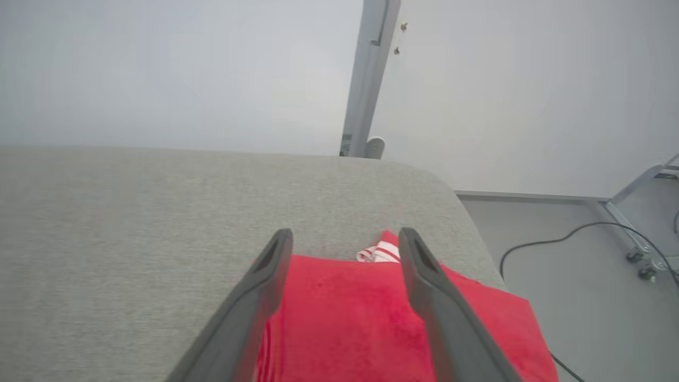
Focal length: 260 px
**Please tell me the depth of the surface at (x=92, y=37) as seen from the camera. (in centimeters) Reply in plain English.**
I'd estimate 36.3 cm.

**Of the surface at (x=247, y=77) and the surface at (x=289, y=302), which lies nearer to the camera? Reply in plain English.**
The surface at (x=289, y=302) is the nearer one.

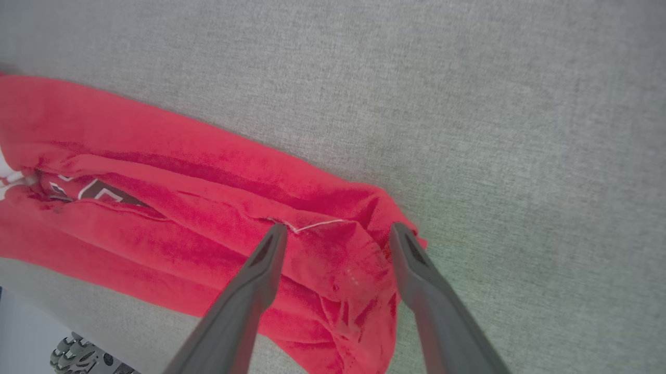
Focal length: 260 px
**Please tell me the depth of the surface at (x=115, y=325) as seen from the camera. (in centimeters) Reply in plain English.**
I'd estimate 20.4 cm.

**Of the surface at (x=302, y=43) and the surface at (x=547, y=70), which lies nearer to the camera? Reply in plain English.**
The surface at (x=547, y=70) is the nearer one.

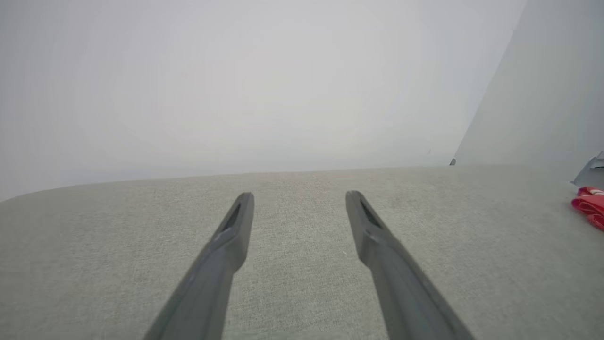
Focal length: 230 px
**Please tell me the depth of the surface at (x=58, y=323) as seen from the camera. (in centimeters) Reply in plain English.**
I'd estimate 17.1 cm.

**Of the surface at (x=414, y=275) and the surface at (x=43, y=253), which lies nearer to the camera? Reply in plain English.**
The surface at (x=414, y=275) is the nearer one.

